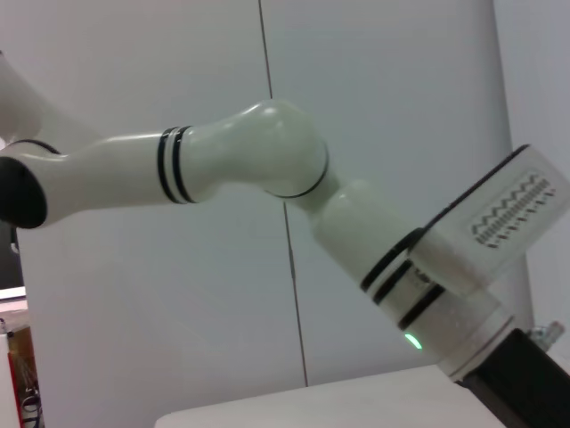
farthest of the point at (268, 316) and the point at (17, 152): the point at (268, 316)
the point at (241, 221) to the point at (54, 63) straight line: 344 millimetres
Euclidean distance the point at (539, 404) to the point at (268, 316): 538 millimetres
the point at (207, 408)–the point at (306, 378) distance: 160 millimetres
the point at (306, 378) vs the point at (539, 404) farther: the point at (306, 378)
